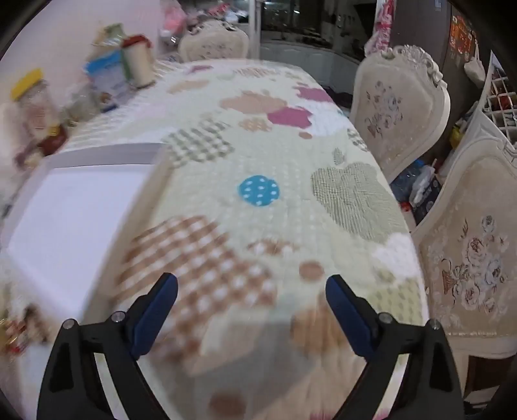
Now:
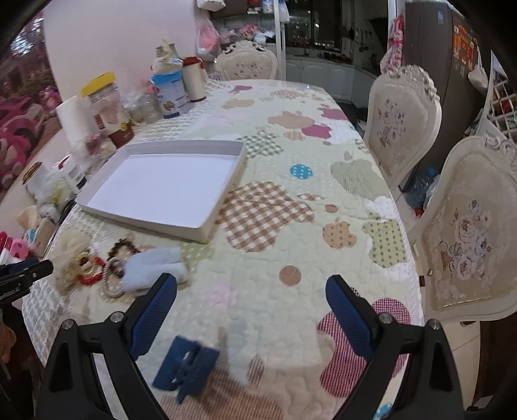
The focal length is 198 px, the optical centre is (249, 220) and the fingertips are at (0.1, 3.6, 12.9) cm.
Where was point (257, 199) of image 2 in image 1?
[174, 256]
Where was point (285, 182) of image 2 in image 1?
[228, 215]
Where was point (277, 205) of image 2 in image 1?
[207, 270]
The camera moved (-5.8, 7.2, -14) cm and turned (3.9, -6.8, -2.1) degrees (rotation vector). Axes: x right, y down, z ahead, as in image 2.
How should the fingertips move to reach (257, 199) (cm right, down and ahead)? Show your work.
In image 1: (174, 256)
Lens distortion: small
With the camera's turn undone = (174, 256) rotated by (-3.9, 6.8, 2.1) degrees = (198, 266)
Shift in y = 266 - 199 = 67 px
Pixels from centre = 266 - 220 = 46 px
Depth = (focal length * move down - pixels from centre * move ahead) / shift = (198 * 7.2 - 46 * (-14)) / 67 = (1425.6 - (-644)) / 67 = 2069.6 / 67 = 30.9 cm
Right of the camera = (x - centre x) * depth / focal length = (257 - 249) * 30.9 / 198 = 1.2 cm
Down from the camera = (y - centre y) * depth / focal length = (199 - 220) * 30.9 / 198 = -3.3 cm
Offset = (right, down, depth) - fingertips = (1.2, -3.3, 30.9) - (0.1, 3.6, 12.9) = (1.1, -6.9, 18.0) cm
If I closed now, would that point be between the fingertips? no
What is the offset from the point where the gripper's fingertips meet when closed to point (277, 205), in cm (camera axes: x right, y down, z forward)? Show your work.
In image 1: (207, 270)
Lens distortion: small
With the camera's turn undone = (207, 270) rotated by (-3.9, 6.8, 2.1) degrees = (228, 282)
Shift in y = 282 - 205 = 77 px
Pixels from centre = 282 - 220 = 62 px
Depth = (focal length * move down - pixels from centre * move ahead) / shift = (198 * 7.2 - 62 * (-14)) / 77 = (1425.6 - (-868)) / 77 = 2293.6 / 77 = 29.8 cm
Right of the camera = (x - centre x) * depth / focal length = (277 - 249) * 29.8 / 198 = 4.2 cm
Down from the camera = (y - centre y) * depth / focal length = (205 - 220) * 29.8 / 198 = -2.3 cm
Offset = (right, down, depth) - fingertips = (4.2, -2.3, 29.8) - (0.1, 3.6, 12.9) = (4.1, -5.9, 16.9) cm
If I closed now, would that point be between the fingertips? no
